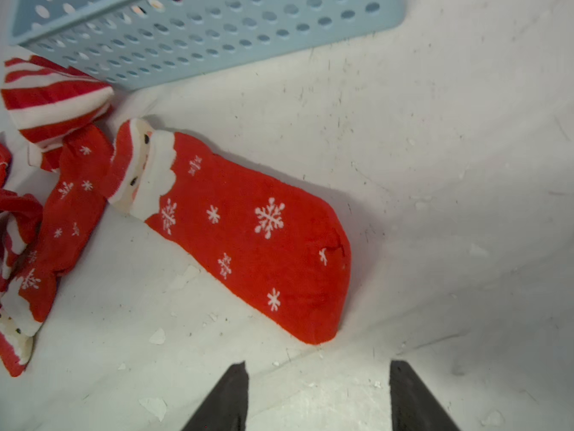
In the gripper's forward direction, the gap from the tips to the basket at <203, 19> measures 150 mm.
Depth aside, aligning with the basket needs a move of 73 mm left and 109 mm up.
The forward distance from the fingertips along the tool axis to the Santa sock at <262, 233> is 104 mm.
To reach the Santa sock at <262, 233>, the hand has to go left.
